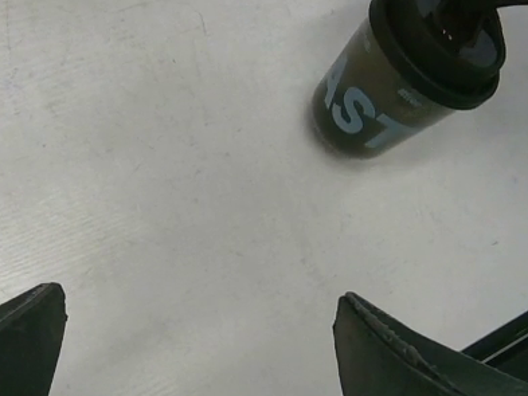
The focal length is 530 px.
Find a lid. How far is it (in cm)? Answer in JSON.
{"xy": [446, 48], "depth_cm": 27.3}
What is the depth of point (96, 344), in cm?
32.2
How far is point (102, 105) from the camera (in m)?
0.348
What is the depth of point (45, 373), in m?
0.137
